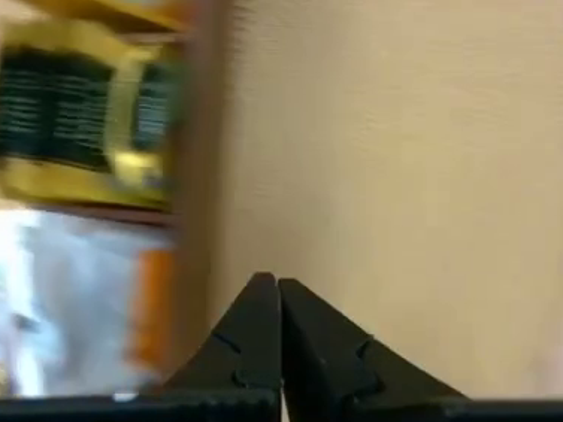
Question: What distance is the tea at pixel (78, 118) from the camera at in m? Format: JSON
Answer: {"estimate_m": 0.181}

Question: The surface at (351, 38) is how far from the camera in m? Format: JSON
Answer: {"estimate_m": 0.238}

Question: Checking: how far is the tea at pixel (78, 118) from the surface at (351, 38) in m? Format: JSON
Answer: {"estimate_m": 0.135}

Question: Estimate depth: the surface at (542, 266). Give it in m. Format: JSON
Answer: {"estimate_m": 0.224}

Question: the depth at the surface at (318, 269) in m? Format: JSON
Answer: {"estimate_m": 0.238}

